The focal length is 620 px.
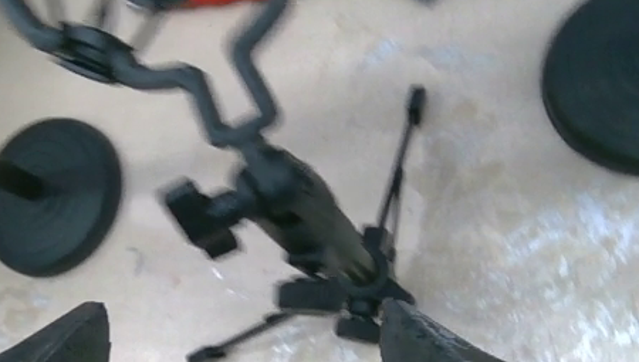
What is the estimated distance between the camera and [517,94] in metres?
0.346

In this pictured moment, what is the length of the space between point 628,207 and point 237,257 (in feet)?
0.662

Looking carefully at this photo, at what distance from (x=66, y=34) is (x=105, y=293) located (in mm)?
250

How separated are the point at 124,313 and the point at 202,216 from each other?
0.240 metres

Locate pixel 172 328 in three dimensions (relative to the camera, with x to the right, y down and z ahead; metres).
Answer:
(-0.087, 0.087, 0.351)

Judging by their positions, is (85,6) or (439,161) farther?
(85,6)

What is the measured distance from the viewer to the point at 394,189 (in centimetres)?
34.0

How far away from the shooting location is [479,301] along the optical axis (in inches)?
12.44

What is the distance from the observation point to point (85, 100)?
0.421m

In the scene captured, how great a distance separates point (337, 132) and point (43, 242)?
0.197 m

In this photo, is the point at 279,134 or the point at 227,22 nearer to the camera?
the point at 279,134

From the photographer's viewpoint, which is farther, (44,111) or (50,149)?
(44,111)

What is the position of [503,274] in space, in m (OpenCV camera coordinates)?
(0.091, 0.047, 0.317)

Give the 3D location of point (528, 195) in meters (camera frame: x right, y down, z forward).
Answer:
(0.105, 0.008, 0.327)

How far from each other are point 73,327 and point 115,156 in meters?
0.295

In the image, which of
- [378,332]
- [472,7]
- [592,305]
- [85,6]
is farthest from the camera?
[85,6]

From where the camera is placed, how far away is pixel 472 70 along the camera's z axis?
357mm

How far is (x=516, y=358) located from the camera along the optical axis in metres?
0.303

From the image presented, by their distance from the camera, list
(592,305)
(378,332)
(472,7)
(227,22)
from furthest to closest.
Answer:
(227,22) → (472,7) → (592,305) → (378,332)

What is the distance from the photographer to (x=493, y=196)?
13.04 inches

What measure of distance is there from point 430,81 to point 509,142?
5.6 centimetres

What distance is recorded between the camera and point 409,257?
1.088ft

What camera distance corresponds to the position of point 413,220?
33.7 centimetres
